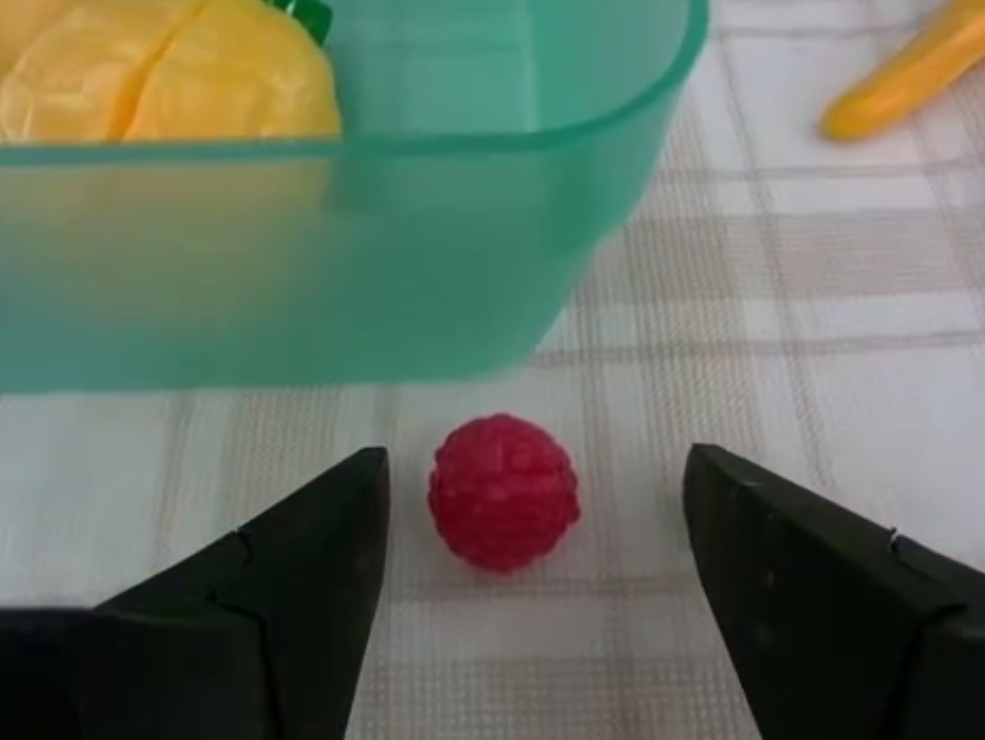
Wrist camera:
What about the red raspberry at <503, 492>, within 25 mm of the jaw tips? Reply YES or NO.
YES.
